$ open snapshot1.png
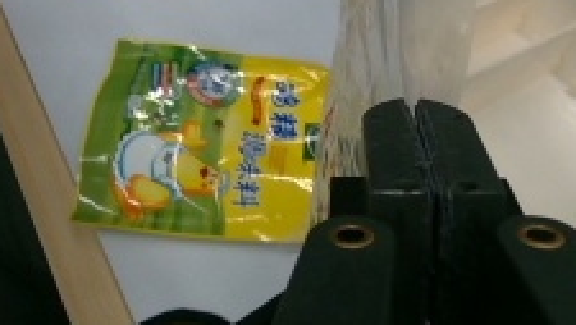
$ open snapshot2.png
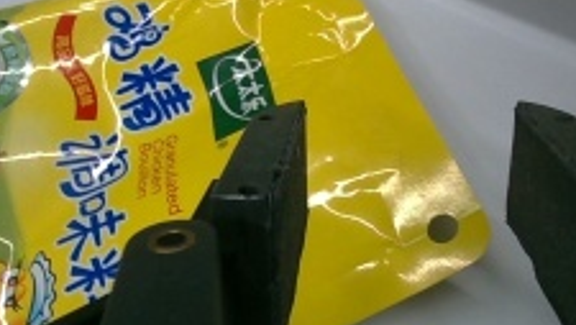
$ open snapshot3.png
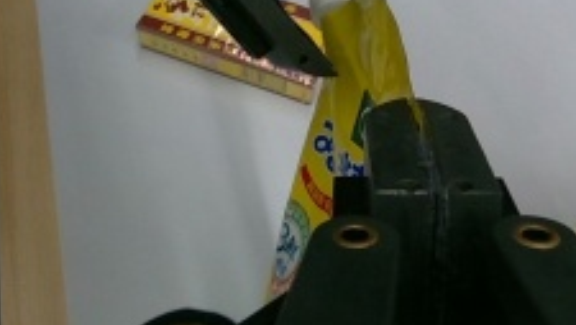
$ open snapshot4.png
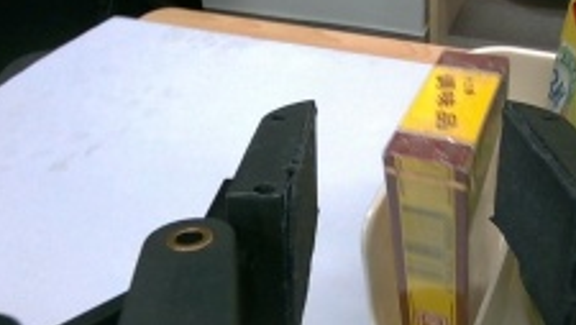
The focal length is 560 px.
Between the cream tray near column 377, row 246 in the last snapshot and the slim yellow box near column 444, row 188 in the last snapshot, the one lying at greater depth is the cream tray.
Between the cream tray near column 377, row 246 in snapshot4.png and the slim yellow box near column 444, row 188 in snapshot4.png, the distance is 4 centimetres.
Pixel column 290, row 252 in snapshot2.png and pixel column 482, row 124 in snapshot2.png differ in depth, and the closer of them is pixel column 290, row 252 in snapshot2.png.
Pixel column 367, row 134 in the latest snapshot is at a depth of 35 centimetres.
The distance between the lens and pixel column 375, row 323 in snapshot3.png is 6 centimetres.
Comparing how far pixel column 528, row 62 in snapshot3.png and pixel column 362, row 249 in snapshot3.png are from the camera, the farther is pixel column 528, row 62 in snapshot3.png.
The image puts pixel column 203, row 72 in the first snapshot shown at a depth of 42 centimetres.
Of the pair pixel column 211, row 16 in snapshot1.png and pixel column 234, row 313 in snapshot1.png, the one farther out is pixel column 211, row 16 in snapshot1.png.
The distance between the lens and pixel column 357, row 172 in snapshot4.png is 32 centimetres.
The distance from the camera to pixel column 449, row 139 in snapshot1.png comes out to 9 centimetres.
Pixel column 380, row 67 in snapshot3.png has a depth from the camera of 14 centimetres.
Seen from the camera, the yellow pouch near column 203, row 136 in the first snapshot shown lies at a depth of 40 centimetres.
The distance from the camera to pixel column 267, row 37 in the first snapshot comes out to 46 centimetres.
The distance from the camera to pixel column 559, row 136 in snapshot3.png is 36 centimetres.
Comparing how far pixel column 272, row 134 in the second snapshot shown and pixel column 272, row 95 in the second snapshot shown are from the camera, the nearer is pixel column 272, row 134 in the second snapshot shown.
